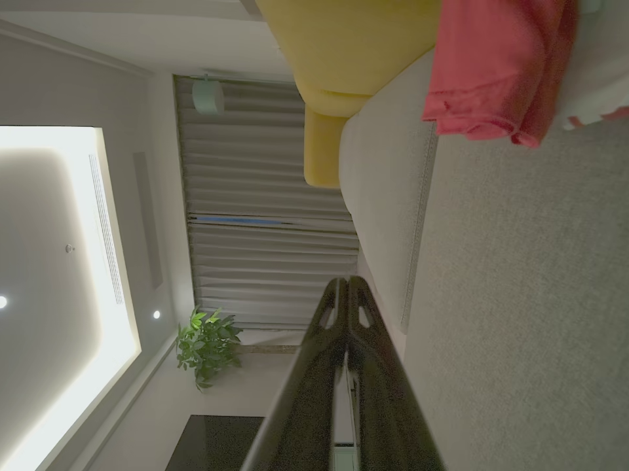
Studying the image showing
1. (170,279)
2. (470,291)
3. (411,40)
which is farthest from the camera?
(170,279)

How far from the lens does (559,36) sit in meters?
0.122

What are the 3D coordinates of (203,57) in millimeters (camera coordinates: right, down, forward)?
(-805, -1302, 2522)

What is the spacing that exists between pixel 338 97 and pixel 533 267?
5.130ft

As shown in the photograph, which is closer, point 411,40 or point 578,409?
point 578,409

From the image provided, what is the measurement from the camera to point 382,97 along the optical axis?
2.903ft

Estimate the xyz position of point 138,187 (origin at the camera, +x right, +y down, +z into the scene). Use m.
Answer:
(-1.765, -0.479, 3.452)

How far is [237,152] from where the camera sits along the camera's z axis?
3657 mm

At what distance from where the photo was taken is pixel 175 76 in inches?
137.26

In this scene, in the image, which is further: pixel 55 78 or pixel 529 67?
pixel 55 78

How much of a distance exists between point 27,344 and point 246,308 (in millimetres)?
2166

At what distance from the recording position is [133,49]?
2.429 metres

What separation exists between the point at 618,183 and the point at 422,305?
0.818 feet

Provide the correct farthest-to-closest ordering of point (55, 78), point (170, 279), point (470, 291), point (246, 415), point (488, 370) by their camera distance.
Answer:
point (170, 279) > point (246, 415) > point (55, 78) > point (470, 291) > point (488, 370)

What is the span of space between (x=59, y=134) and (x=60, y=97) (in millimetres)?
320

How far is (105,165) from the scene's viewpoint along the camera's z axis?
2.958m

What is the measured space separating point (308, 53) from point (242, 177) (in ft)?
9.762

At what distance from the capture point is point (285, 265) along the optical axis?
4.000m

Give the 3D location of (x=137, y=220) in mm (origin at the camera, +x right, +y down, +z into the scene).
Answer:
(-1790, -150, 3451)

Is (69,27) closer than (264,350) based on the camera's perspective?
Yes

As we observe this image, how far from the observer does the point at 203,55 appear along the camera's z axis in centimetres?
247.7

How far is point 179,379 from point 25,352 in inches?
54.68

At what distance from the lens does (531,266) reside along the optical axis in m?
0.171
